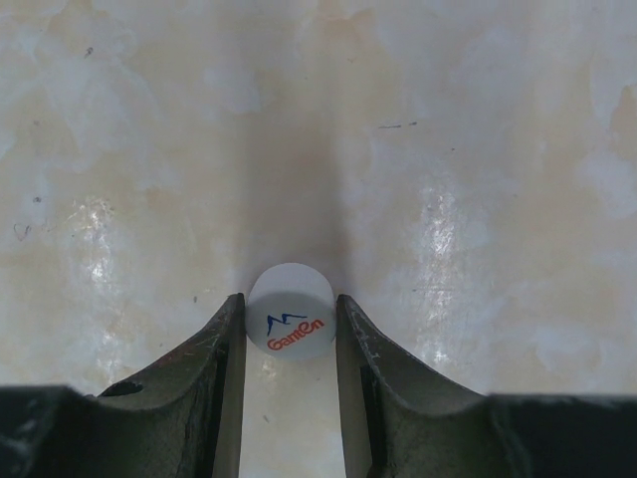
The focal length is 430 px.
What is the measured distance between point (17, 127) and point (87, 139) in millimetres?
25

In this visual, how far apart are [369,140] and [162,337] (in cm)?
10.4

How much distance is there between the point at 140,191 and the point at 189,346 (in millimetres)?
75

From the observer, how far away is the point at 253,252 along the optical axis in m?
0.15

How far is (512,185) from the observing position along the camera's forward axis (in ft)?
0.48

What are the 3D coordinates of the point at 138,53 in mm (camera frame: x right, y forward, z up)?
(-59, 139, 61)

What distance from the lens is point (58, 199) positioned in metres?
0.15

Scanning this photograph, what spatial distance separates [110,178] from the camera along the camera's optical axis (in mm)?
148

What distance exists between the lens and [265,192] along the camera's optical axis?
0.486ft

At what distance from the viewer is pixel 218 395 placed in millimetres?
89

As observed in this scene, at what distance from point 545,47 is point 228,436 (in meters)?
0.15

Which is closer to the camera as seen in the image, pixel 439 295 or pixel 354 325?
pixel 354 325

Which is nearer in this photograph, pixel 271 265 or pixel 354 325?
pixel 354 325

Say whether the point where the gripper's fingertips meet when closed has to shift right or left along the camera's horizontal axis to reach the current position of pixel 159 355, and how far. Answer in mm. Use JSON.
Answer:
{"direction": "left", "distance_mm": 52}

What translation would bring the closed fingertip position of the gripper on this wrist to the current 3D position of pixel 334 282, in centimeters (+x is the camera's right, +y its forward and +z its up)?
(1.4, 0.6, 0.6)

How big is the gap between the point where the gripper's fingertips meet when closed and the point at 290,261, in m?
0.01

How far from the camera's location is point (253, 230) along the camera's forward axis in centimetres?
15.1

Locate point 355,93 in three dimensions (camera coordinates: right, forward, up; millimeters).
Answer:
(12, 141, 48)

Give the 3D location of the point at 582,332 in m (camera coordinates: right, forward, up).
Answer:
(0.095, 0.157, -0.034)

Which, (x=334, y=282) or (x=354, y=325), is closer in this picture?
(x=354, y=325)

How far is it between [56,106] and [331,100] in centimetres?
9.4

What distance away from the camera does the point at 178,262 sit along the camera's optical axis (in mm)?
154

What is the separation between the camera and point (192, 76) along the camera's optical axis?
0.462ft

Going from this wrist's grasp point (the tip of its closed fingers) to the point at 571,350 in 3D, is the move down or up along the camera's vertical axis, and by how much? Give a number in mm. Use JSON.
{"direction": "down", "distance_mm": 19}

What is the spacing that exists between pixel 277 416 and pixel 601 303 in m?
0.13
